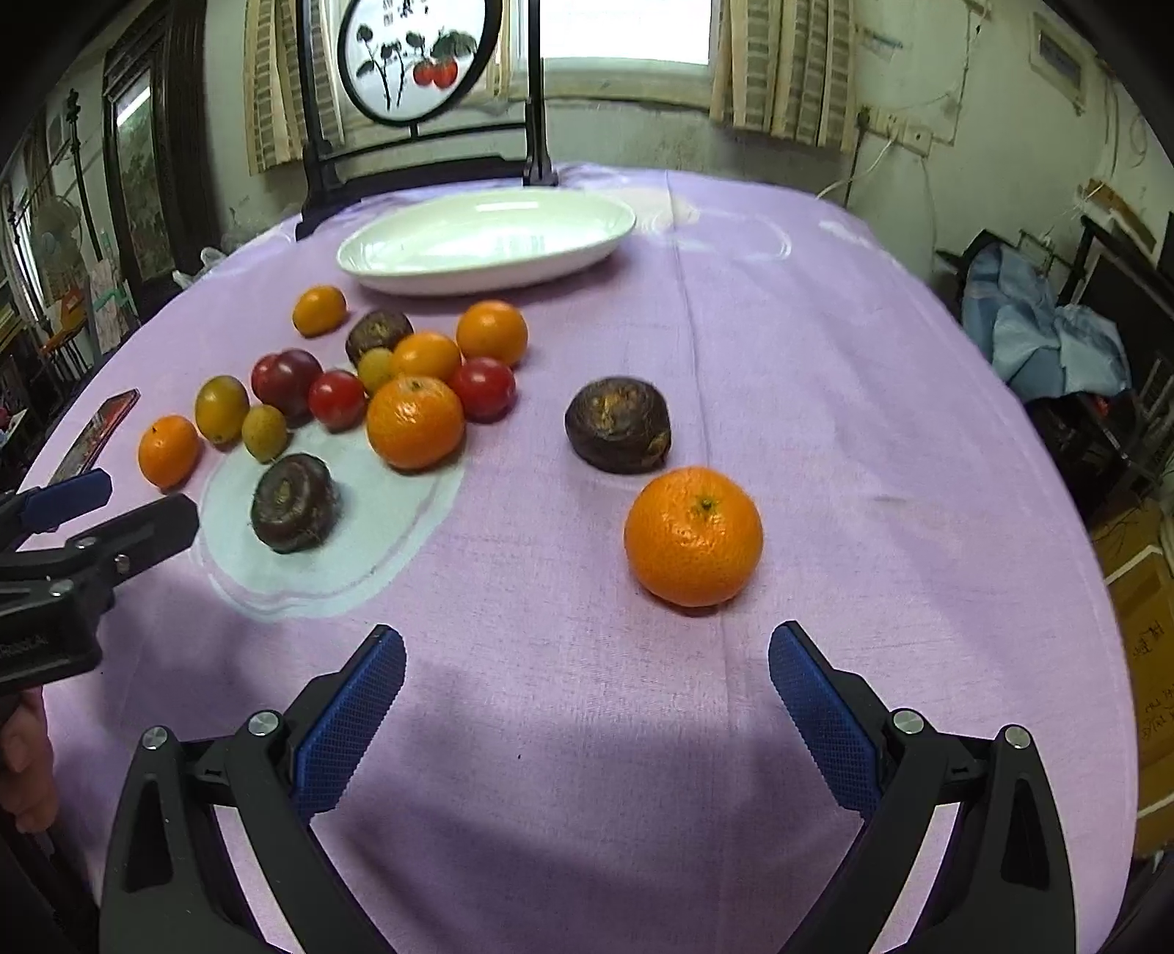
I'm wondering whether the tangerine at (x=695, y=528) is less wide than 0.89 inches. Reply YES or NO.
NO
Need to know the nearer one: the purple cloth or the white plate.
the purple cloth
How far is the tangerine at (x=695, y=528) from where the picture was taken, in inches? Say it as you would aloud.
five inches
